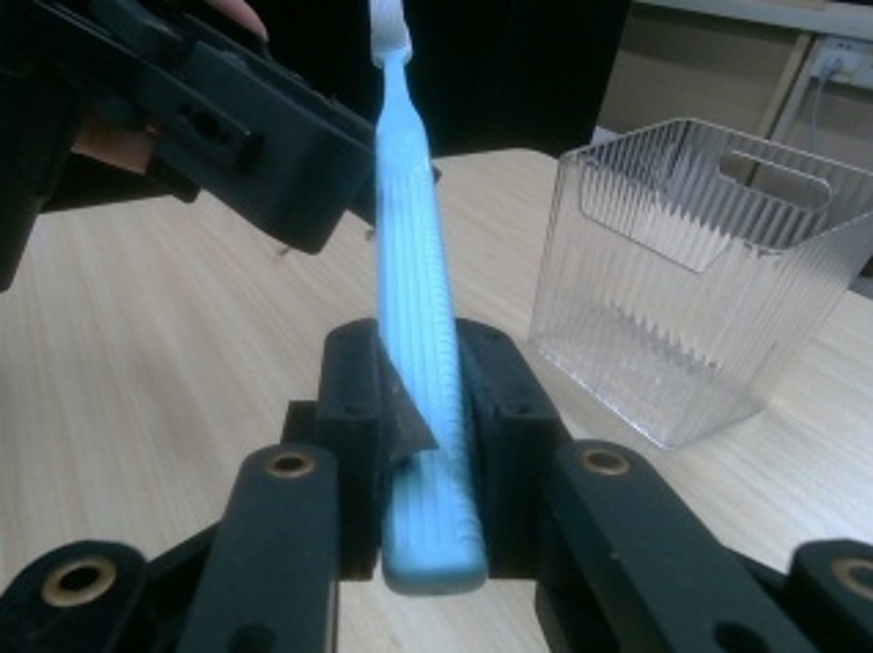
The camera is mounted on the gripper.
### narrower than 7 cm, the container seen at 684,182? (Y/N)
N

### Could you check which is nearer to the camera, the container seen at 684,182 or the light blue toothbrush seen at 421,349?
The light blue toothbrush

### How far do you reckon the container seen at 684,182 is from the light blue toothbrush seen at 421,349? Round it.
About 30 cm

